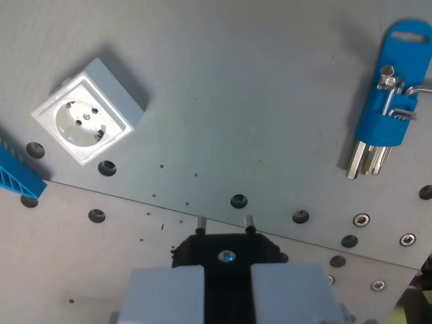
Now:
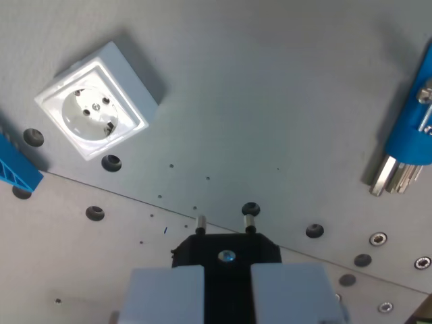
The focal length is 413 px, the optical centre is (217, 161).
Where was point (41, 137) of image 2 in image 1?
[42, 149]
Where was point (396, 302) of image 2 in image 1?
[387, 279]
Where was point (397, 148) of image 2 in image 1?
[366, 132]
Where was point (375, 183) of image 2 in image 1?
[350, 168]
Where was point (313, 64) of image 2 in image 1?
[280, 62]
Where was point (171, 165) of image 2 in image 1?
[161, 166]
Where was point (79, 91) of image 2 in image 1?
[70, 103]
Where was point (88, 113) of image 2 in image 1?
[80, 122]
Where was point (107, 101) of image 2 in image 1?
[96, 111]
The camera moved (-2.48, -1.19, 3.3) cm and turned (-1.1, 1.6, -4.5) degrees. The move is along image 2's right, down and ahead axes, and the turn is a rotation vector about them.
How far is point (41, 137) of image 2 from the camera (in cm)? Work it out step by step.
Match in image 1: (42, 149)
Lens distortion: small
With the camera's turn undone = (42, 149) rotated by (1.1, -1.6, 4.5) degrees = (30, 127)
Parallax in x = 30 − 41 = -11 px
Pixels from centre = 30 − 217 = -187 px
Depth = (focal length × move right − pixels from centre × move ahead) / parallax = (413 × (-2.48) − (-187) × 3.3) / (-11) = (-1024.24 − (-617.1)) / (-11) = -407.14 / (-11) = 37.0 cm
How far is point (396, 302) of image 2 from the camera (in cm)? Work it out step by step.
Match in image 1: (387, 279)
Lens distortion: small
With the camera's turn undone = (387, 279) rotated by (1.1, -1.6, 4.5) degrees = (364, 282)
Parallax in x = 364 − 396 = -32 px
Pixels from centre = 364 − 217 = 147 px
Depth = (focal length × move right − pixels from centre × move ahead) / parallax = (413 × (-2.48) − 147 × 3.3) / (-32) = (-1024.24 − 485.1) / (-32) = -1509.34 / (-32) = 47.2 cm
